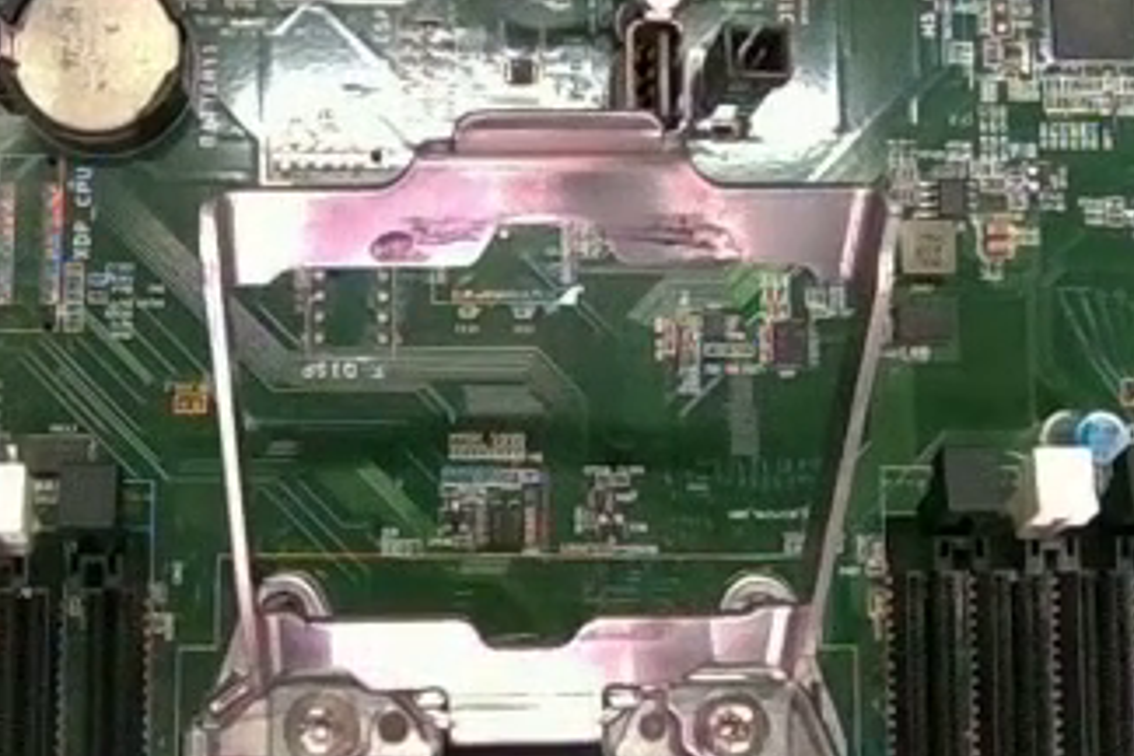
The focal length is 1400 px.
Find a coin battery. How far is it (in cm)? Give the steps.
Position in the image: (92, 57)
Edges: (25, 113), (173, 7)
Size in pixels = sqrt((173 - 25)^2 + (113 - 7)^2) = 182 px
Actual size: about 2.1 cm
Depth = focal length * actual size / size in pixels = 1400 * 2.1 / 182 = 16.2 cm
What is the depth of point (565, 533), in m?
0.17
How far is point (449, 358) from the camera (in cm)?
16.7
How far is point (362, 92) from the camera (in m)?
0.17
